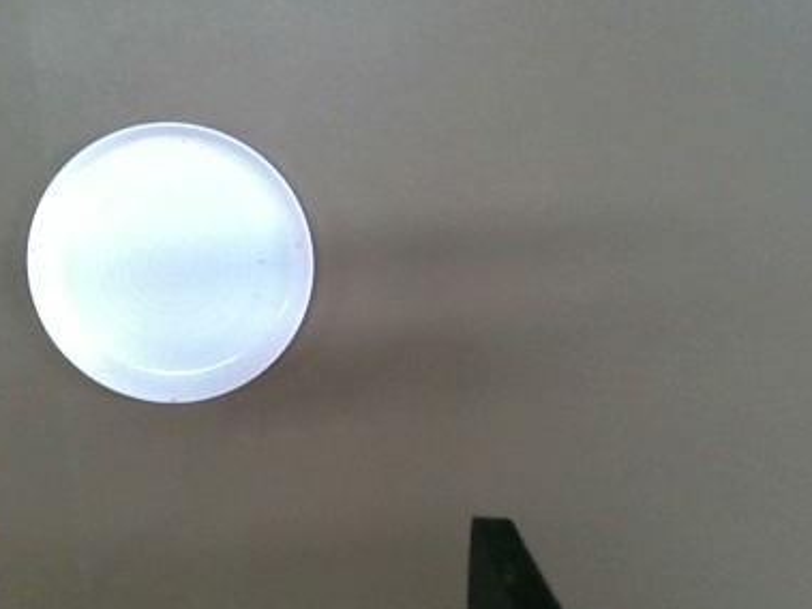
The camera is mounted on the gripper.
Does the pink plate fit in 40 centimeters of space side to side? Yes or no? yes
